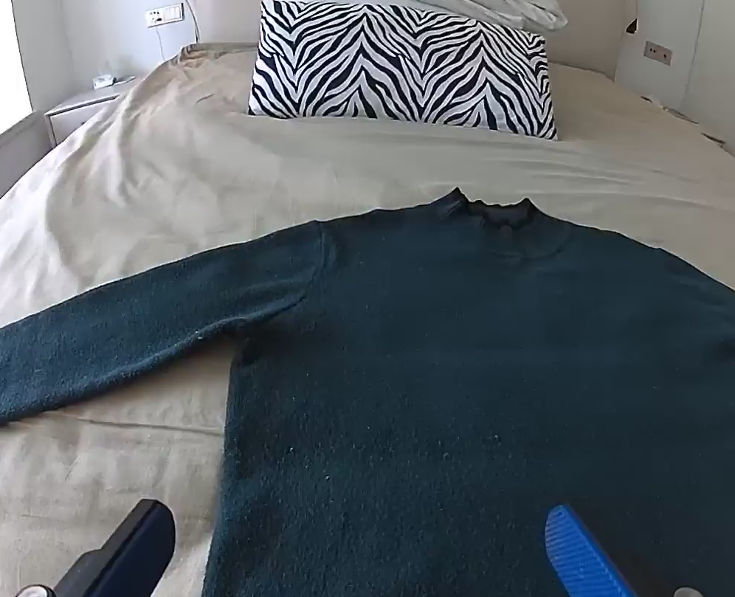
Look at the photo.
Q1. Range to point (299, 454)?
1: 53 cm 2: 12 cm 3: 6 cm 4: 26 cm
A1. 4

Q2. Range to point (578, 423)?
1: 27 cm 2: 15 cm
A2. 1

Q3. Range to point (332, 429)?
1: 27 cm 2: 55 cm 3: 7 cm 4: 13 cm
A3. 1

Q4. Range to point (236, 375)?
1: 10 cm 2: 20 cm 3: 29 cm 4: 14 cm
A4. 3

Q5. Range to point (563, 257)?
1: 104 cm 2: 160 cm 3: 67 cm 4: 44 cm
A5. 4

